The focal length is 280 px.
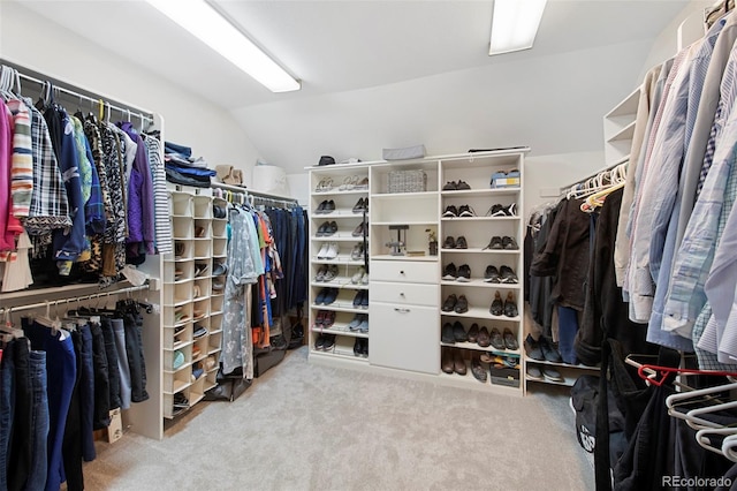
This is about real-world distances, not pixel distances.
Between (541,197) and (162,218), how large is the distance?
9.70 feet

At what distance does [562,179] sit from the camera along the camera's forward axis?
2592 mm

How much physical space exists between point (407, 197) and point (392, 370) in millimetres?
1651

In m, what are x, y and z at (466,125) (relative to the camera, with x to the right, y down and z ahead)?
(0.90, -1.10, 2.59)

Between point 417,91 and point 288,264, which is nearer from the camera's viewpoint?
point 417,91

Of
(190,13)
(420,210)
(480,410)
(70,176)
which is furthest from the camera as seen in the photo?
(420,210)

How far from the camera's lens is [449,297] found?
8.80ft

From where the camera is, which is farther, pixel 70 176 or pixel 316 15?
pixel 316 15

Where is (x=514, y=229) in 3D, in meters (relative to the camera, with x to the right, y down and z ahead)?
(1.33, -0.14, 2.60)

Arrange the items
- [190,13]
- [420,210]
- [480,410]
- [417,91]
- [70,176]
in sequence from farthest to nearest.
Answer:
[420,210]
[417,91]
[480,410]
[190,13]
[70,176]

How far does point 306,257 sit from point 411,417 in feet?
6.22

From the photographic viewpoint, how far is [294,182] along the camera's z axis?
3508 millimetres

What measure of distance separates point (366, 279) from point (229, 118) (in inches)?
87.8

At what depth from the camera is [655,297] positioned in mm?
684

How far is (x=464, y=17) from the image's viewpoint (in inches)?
66.4

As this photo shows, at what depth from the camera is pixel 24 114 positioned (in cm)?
106

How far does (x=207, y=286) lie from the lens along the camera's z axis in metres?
2.11

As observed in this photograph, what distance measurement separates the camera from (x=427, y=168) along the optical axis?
2.81m

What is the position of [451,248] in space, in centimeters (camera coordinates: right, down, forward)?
(75, 3, 255)

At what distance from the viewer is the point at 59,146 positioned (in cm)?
119

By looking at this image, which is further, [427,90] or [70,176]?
[427,90]

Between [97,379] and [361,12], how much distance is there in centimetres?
236

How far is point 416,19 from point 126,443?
307 centimetres
